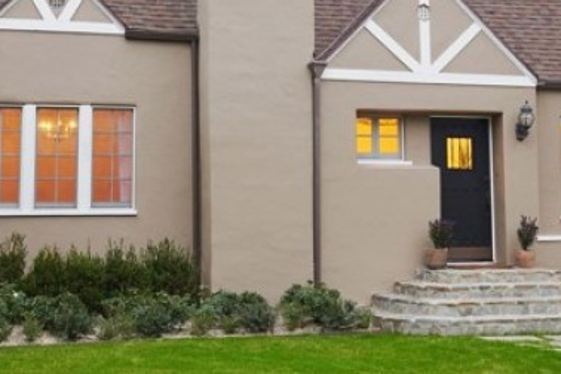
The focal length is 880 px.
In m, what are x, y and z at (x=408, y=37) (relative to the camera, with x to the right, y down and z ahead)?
(1.97, -2.29, 13.32)

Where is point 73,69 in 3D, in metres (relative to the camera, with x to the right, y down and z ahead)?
(-3.02, -1.73, 12.80)

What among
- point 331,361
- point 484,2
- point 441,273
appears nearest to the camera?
point 331,361

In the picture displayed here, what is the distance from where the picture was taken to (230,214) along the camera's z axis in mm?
12365

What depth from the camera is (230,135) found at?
12431mm

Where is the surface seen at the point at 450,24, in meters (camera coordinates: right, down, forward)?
(2.65, -2.53, 13.49)

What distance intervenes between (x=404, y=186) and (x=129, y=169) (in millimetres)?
4077

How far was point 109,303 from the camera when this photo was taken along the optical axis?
11.1 meters

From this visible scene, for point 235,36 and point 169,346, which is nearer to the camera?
point 169,346

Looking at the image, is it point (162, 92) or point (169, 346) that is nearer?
point (169, 346)

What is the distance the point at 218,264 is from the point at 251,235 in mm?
611

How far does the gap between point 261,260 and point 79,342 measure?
3.25 metres

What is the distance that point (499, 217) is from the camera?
538 inches

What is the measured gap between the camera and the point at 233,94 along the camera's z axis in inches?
492

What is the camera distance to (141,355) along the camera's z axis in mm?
8580

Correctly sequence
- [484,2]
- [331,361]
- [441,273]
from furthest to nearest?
[484,2] > [441,273] > [331,361]

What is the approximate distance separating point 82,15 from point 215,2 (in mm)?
2043

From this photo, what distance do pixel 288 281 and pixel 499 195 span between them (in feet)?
12.2

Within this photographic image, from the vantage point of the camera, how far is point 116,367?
7927mm

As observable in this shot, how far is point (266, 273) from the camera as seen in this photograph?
12456 mm

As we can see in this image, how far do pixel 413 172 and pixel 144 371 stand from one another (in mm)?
6470

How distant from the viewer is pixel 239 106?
41.0 feet
